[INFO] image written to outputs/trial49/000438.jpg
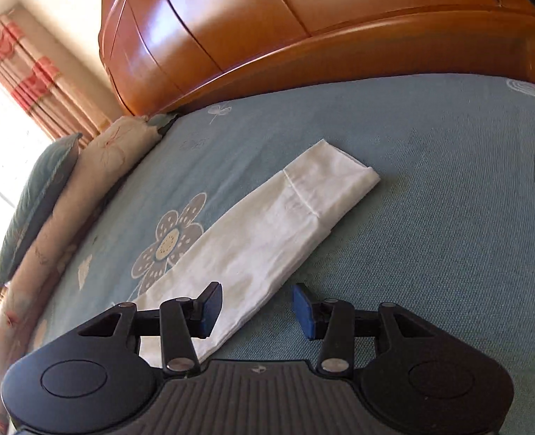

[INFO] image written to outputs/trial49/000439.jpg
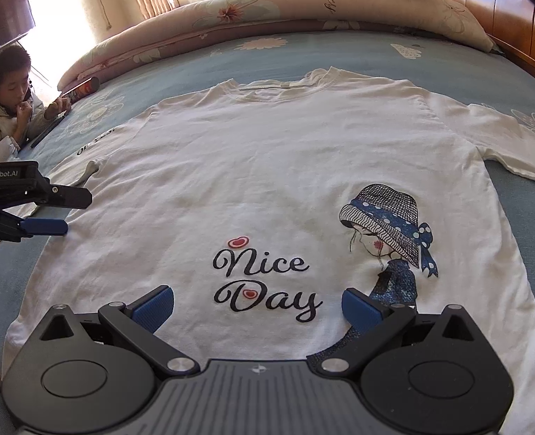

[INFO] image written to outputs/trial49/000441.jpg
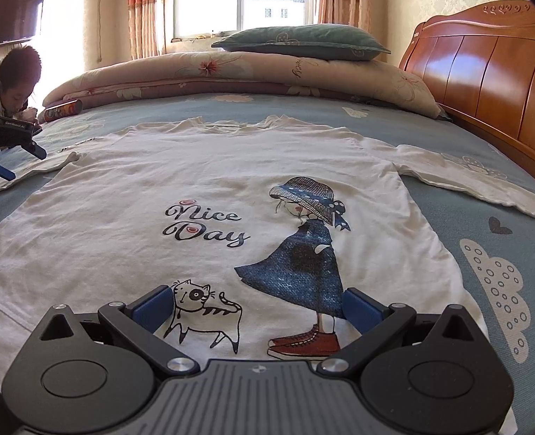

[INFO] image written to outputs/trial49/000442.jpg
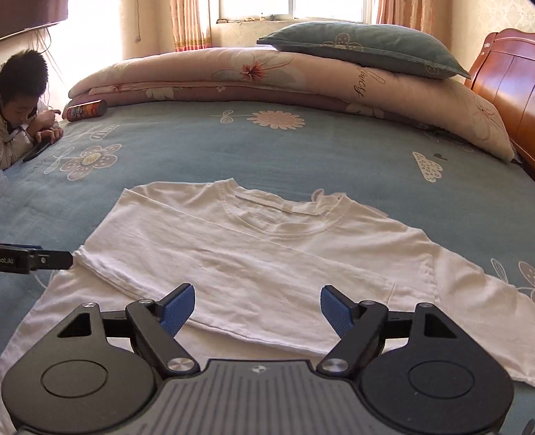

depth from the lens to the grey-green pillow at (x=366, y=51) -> 0.672 m
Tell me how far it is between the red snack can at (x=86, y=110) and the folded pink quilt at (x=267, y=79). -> 0.709 m
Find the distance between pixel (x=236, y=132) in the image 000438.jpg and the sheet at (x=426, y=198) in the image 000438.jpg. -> 0.312 m
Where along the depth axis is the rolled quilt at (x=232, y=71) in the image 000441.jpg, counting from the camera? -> 0.860 m
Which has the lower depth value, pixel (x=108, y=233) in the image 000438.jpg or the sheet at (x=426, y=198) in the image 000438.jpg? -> the sheet at (x=426, y=198) in the image 000438.jpg
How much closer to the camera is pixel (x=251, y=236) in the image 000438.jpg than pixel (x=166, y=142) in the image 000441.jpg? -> 0.182 m
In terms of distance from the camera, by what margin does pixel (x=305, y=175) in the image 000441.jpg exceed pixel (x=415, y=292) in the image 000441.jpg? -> 0.136 m
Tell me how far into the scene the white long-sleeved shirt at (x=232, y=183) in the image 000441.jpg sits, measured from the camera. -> 0.263 m
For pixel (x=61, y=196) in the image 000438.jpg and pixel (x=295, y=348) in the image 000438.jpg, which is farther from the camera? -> pixel (x=61, y=196) in the image 000438.jpg
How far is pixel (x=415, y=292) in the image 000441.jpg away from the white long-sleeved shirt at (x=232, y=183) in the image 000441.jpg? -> 0.195 m
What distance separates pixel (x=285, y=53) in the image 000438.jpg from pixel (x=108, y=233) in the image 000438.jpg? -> 0.516 m
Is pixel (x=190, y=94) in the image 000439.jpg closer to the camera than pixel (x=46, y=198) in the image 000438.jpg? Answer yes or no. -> yes
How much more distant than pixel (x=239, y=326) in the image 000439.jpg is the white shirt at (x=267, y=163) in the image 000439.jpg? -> 0.096 m
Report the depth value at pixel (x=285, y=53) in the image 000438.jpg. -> 0.321 m
